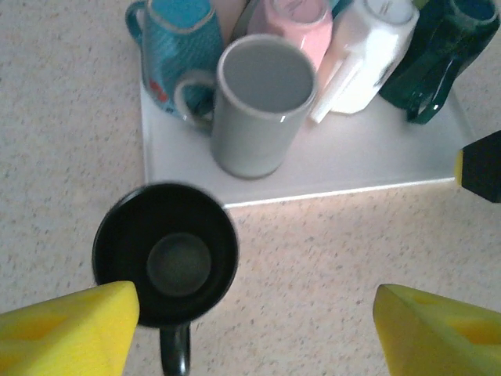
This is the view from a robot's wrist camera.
### How far does the arm still need to advance before the fingertips are even with the tray seen at (352, 168) (inches)? Tell me briefly.
Still 9.6 inches.

### How far should you strafe to line up with the tray seen at (352, 168) (inches)? Tell me briefly.
Probably 4.2 inches right.

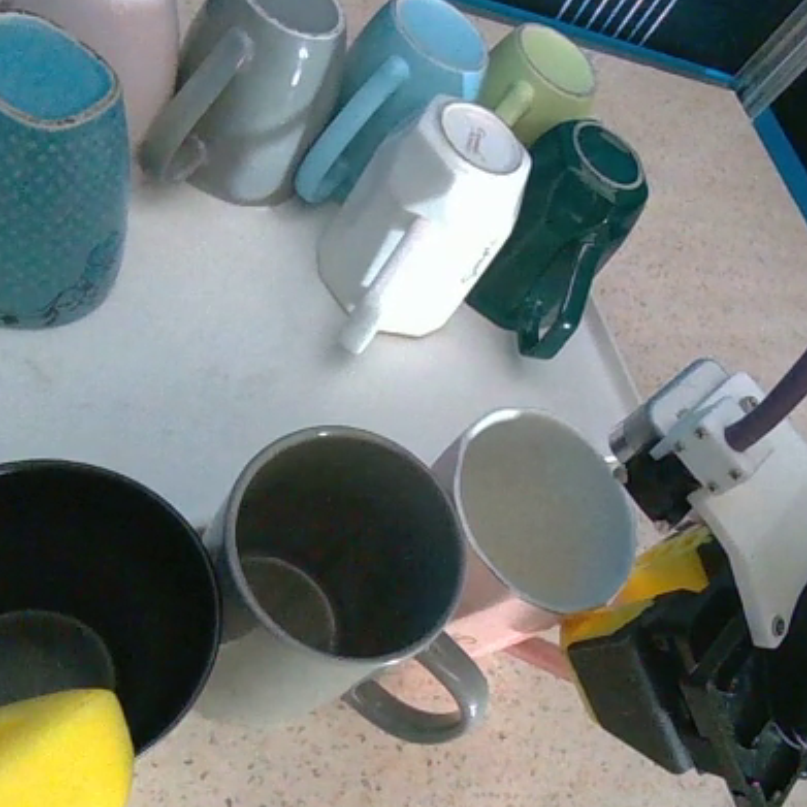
### How far does the arm still need to advance before the fingertips are even with the dark green mug seen at (564, 230) (inches)? Tell me briefly.
Still 14.6 inches.

### How far should you strafe to line up with the dark green mug seen at (564, 230) (inches)? Tell me briefly.
Probably 0.8 inches right.

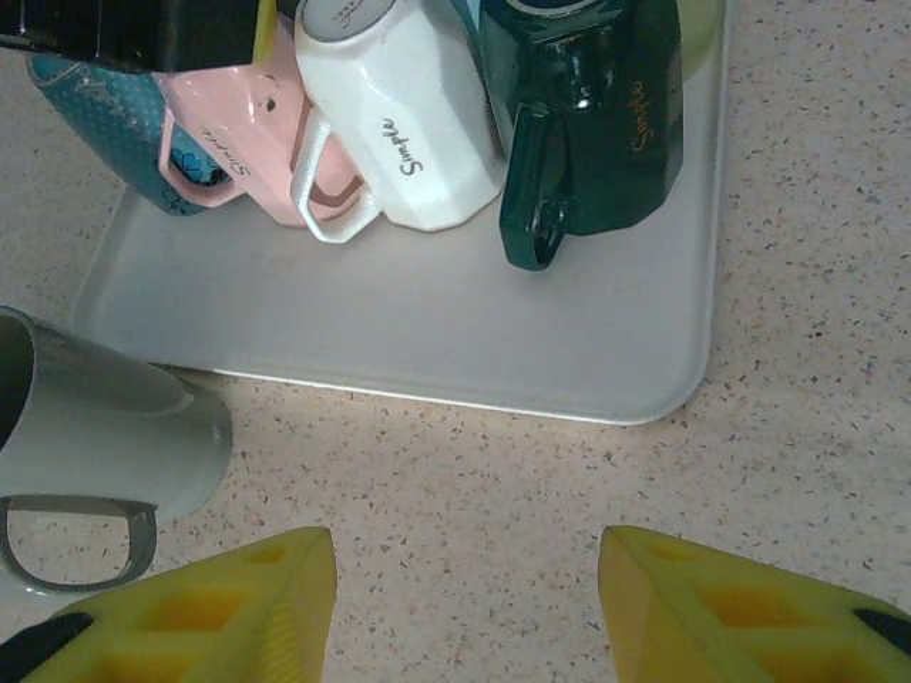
### How far does the arm still need to advance before the fingertips are even with the blue patterned mug seen at (100, 128) (inches)? Tell me briefly.
Still 10.2 inches.

### How far should you strafe to line up with the blue patterned mug seen at (100, 128) (inches)? Tell me briefly.
Probably 7.9 inches left.

